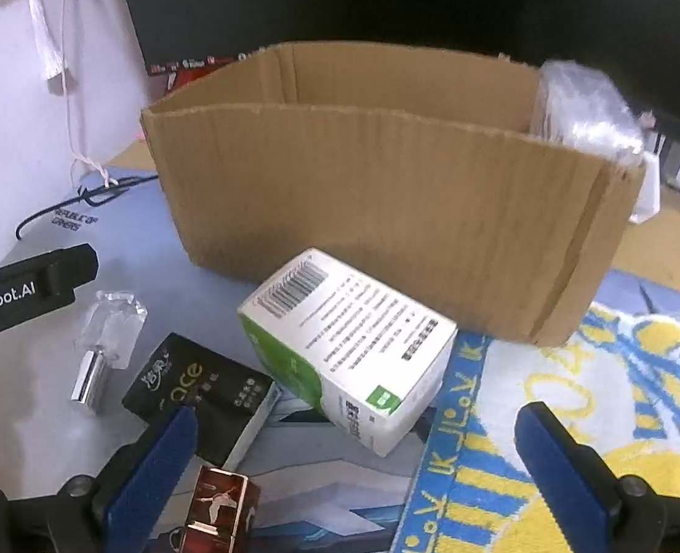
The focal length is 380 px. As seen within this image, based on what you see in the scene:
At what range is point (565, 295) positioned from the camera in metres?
0.137

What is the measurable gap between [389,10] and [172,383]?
0.262 metres

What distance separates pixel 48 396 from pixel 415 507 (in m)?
0.215

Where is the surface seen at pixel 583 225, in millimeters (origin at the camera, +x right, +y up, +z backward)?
(84, 19, -112)

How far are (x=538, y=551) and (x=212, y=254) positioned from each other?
22.5 cm

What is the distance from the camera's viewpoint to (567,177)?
10.4 centimetres

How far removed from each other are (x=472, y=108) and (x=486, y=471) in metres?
0.228

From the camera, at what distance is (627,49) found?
6.31 inches

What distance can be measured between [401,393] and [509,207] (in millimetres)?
74

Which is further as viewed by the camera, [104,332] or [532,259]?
[104,332]

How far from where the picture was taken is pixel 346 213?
152mm

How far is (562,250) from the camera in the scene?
12.3 cm

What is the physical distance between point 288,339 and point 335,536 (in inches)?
3.28

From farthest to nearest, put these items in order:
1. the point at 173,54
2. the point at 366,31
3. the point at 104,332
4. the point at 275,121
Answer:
the point at 173,54, the point at 366,31, the point at 104,332, the point at 275,121

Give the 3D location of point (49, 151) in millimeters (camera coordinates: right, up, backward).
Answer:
(-340, 150, -330)

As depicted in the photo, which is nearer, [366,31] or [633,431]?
[633,431]

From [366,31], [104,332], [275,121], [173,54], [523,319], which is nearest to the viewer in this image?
[275,121]

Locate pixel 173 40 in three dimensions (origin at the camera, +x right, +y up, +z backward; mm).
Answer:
(-157, 221, -280)

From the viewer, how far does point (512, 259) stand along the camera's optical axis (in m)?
0.136

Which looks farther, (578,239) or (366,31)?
(366,31)

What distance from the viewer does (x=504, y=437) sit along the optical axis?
0.148m

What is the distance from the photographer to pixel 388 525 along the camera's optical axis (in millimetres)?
128

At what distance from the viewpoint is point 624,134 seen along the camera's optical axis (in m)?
0.094
